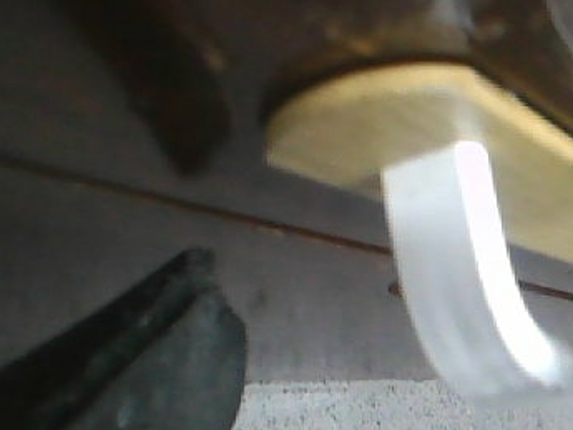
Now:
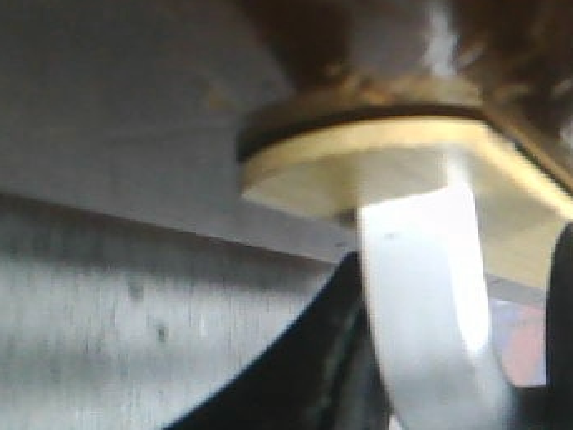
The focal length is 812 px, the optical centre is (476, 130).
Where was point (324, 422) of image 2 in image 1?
on the gripper
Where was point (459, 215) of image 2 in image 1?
moved
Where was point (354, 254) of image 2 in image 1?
on the gripper
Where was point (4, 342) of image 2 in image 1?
out of view
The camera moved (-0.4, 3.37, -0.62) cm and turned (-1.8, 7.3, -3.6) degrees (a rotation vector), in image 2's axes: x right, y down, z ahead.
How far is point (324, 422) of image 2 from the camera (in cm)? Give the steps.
Match in image 1: it moves with the camera, so can't triangulate
Depth by eye ~ 7.7 cm
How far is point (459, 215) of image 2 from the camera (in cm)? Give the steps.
Match in image 1: it moved, so can't triangulate
Depth by eye ~ 10.1 cm
